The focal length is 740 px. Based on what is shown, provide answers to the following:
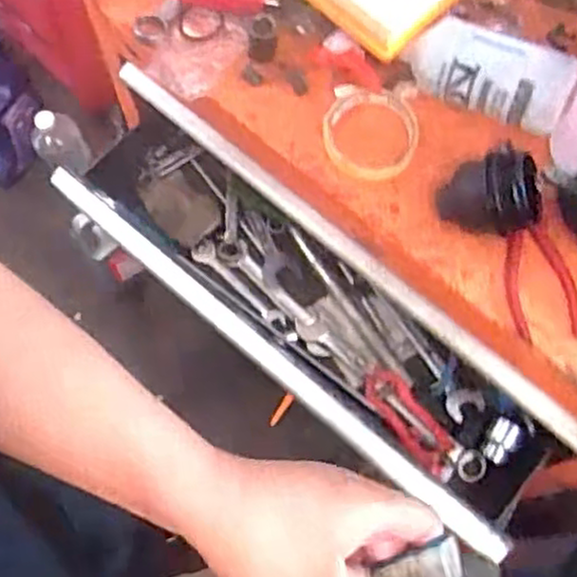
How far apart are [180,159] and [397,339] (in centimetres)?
35.9

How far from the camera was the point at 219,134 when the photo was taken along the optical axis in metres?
0.76

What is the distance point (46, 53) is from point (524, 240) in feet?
4.76

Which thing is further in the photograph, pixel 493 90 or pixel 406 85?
pixel 406 85

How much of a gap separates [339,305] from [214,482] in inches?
19.60

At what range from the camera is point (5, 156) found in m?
1.73

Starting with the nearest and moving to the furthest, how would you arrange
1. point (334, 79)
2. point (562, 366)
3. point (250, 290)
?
point (562, 366) < point (334, 79) < point (250, 290)

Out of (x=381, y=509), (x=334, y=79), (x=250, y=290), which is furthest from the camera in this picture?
(x=250, y=290)

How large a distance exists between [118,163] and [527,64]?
0.54m

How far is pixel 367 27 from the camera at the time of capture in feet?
2.12

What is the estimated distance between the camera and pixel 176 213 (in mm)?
926

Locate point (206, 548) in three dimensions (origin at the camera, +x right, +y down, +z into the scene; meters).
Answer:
(-0.045, 0.143, 0.404)

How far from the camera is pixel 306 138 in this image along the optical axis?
2.271 feet

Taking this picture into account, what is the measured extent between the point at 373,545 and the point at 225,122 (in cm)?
44.7

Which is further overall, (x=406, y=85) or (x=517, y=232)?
(x=406, y=85)

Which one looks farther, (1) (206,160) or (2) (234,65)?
(1) (206,160)

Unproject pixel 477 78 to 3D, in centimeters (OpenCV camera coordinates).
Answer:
(16.1, -17.9, 63.2)

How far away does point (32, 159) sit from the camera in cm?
174.8

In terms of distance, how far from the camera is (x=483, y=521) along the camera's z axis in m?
0.72

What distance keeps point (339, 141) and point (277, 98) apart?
7.6 cm

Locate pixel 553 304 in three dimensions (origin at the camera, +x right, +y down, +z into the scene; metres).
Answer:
(0.223, 0.013, 0.629)

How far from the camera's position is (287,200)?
2.525 ft

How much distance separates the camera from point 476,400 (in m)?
0.84
